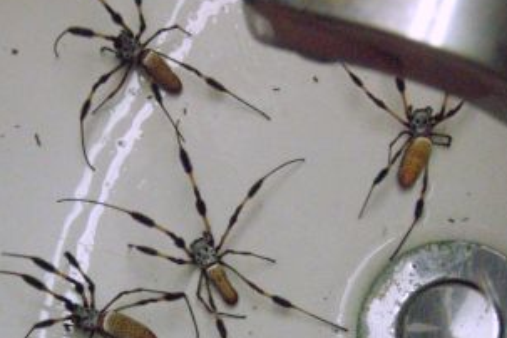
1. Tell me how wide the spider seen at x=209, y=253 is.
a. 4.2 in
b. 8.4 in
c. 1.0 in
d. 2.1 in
d.
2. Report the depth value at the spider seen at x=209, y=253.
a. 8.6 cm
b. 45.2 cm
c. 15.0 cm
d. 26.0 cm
b.
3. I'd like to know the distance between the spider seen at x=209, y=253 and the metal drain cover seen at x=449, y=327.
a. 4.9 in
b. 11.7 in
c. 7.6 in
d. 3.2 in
d.
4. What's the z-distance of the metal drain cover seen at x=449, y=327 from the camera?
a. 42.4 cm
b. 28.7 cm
a.
